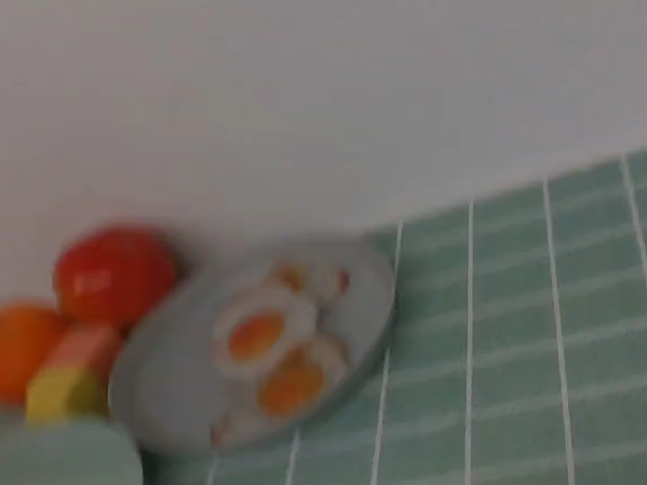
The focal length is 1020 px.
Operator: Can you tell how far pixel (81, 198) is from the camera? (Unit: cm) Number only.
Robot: 68.6
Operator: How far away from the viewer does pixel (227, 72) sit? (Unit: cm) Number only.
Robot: 61.0
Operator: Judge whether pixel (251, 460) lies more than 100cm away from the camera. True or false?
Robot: False.
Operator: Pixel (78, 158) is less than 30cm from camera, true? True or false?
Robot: False.
